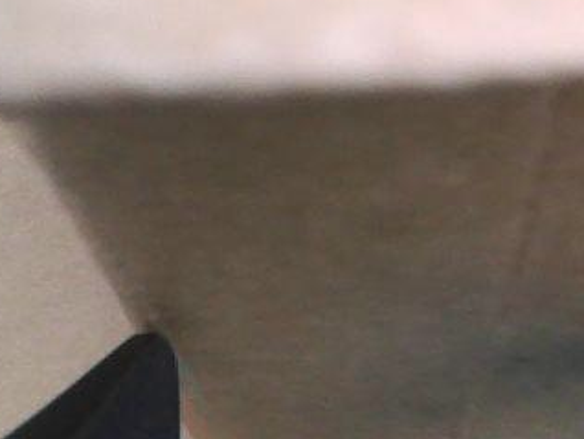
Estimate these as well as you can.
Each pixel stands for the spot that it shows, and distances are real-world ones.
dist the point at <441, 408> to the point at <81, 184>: 8 centimetres
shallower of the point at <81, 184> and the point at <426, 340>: the point at <81, 184>
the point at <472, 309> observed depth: 11 centimetres
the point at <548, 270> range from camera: 10 centimetres
